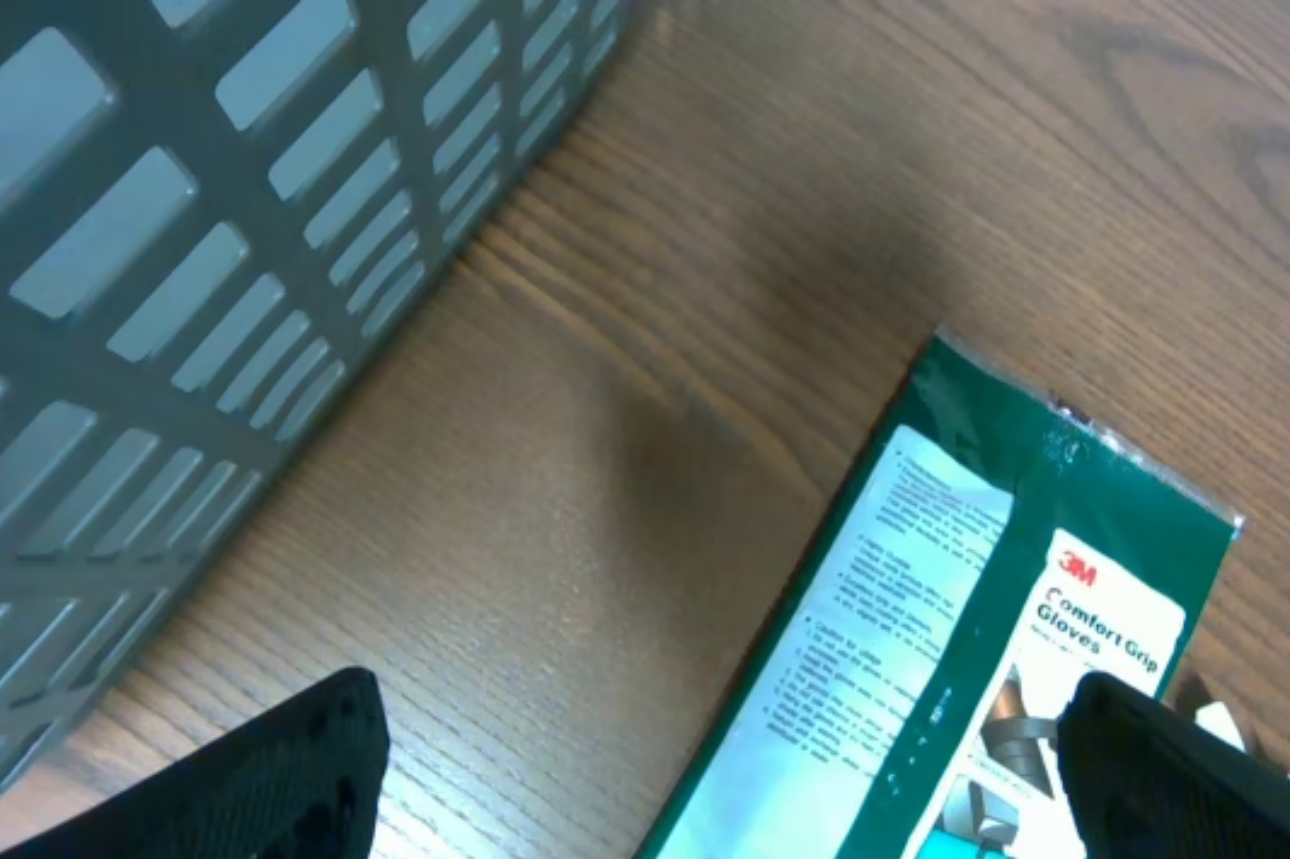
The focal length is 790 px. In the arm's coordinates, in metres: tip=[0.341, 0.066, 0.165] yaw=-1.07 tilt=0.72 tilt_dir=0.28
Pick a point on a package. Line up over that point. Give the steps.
Package: pixel (1012, 557)
Where the gripper would land: (613, 664)
Gap right in the image: about 0.139 m
Gap up in the image: about 0.038 m
Image right, in the arm's axes = (cos(yaw), sin(yaw)) = (cos(-1.07), sin(-1.07)) = (0.480, -0.877)
Image up, in the arm's axes = (-sin(yaw), cos(yaw)) = (0.877, 0.480)
Move = gap right * image right + gap up * image up = 0.139 * (0.480, -0.877) + 0.038 * (0.877, 0.480) = (0.100, -0.104) m
New position = tip + move = (0.341, 0.066) + (0.100, -0.104) = (0.441, -0.038) m
Length of the move = sqrt(0.100^2 + (-0.104)^2) = 0.144 m
Lined up before the move (within 0.02 m)? 0.144 >= 0.02, so no
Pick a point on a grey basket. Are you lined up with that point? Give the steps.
Grey basket: pixel (226, 160)
Where the gripper would land: (613, 664)
Gap right in the image: about -0.071 m
Gap up in the image: about 0.078 m
Image right, in the arm's axes = (cos(yaw), sin(yaw)) = (cos(-1.07), sin(-1.07)) = (0.480, -0.877)
Image up, in the arm's axes = (-sin(yaw), cos(yaw)) = (0.877, 0.480)
Move = gap right * image right + gap up * image up = -0.071 * (0.480, -0.877) + 0.078 * (0.877, 0.480) = (0.034, 0.100) m
New position = tip + move = (0.341, 0.066) + (0.034, 0.100) = (0.375, 0.166) m
Length of the move = sqrt(0.034^2 + 0.100^2) = 0.106 m
Lined up (within 0.02 m)? 0.106 >= 0.02, so no
